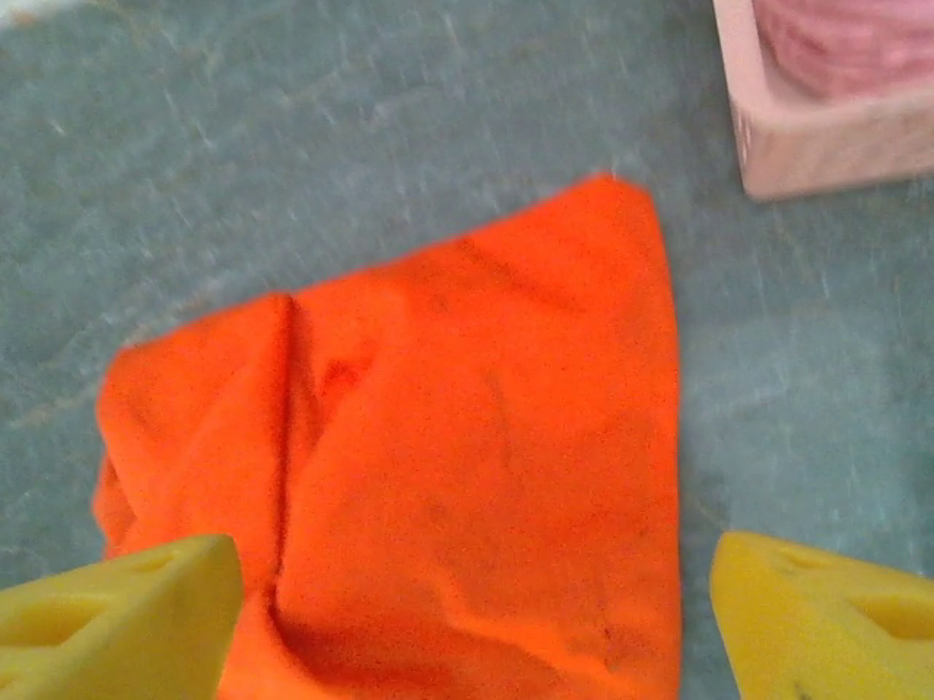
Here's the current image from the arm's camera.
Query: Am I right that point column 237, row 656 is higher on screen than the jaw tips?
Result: No.
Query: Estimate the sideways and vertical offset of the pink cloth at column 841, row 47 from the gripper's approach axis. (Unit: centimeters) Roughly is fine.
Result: The in-plane displacement from the gripper axis to the pink cloth at column 841, row 47 amounts to 15 centimeters to the right and 8 centimeters up.
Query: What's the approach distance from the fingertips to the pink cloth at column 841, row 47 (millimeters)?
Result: The approach-axis offset between the TCP and the pink cloth at column 841, row 47 is 186 millimeters.
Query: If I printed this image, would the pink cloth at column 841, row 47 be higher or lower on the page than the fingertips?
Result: The pink cloth at column 841, row 47 is higher in the image.
